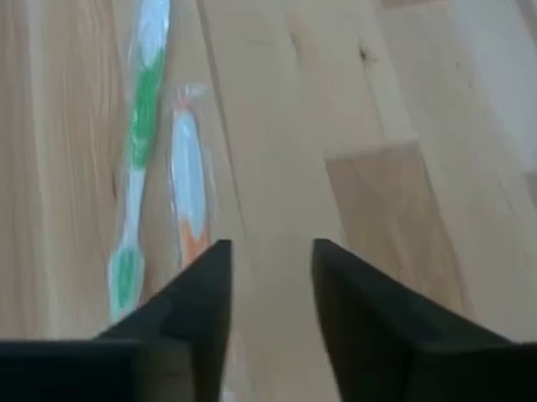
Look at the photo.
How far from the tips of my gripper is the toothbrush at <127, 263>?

approximately 3.6 inches

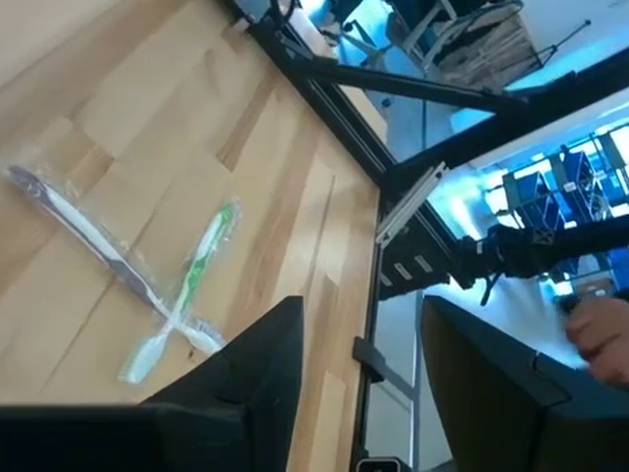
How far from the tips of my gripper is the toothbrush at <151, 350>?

approximately 9.3 inches

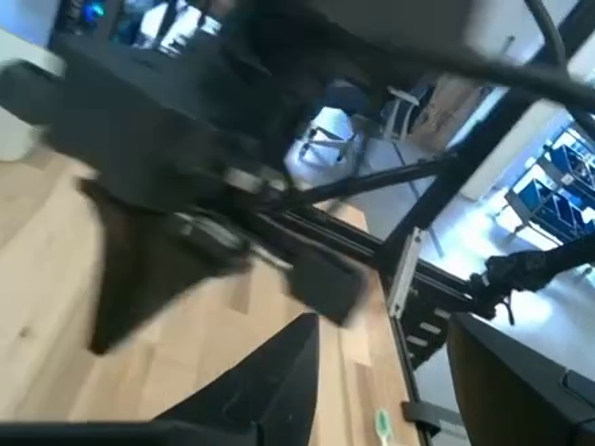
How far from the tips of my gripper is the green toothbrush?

approximately 17.6 inches

